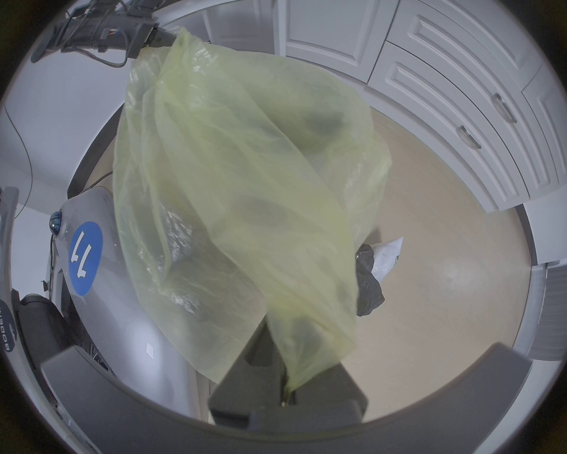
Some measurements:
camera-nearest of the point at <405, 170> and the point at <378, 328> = point at <378, 328>
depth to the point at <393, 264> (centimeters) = 27.3
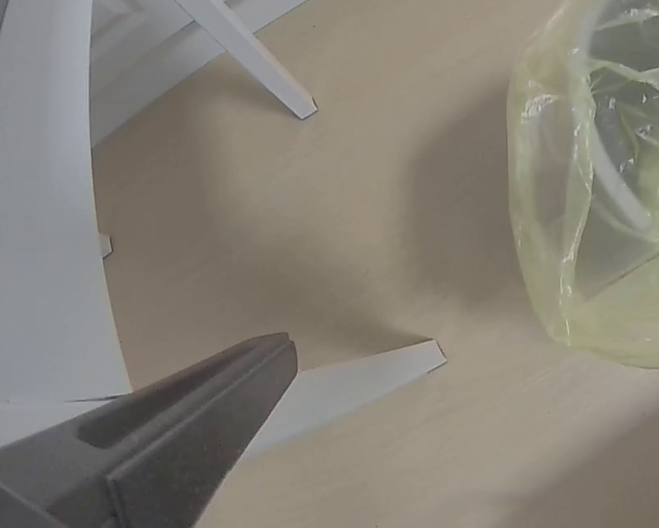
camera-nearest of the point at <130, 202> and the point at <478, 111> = point at <478, 111>
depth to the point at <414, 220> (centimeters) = 46.0
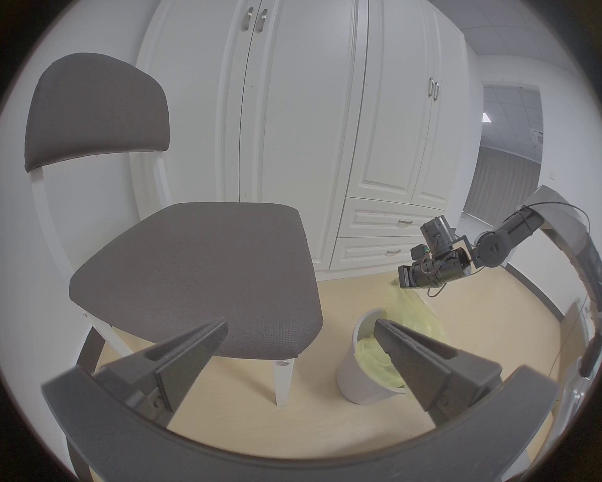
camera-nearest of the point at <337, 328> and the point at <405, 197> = point at <337, 328>
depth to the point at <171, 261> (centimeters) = 17.2
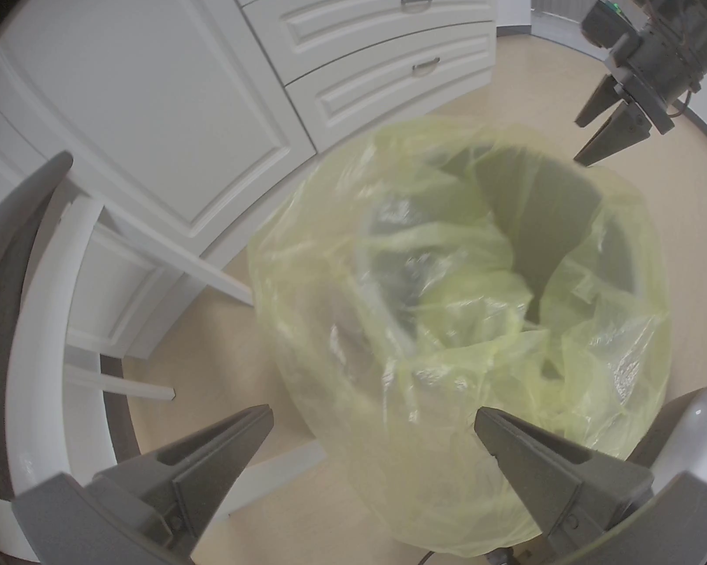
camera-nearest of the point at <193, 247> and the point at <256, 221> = point at <193, 247>
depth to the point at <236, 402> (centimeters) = 41.4
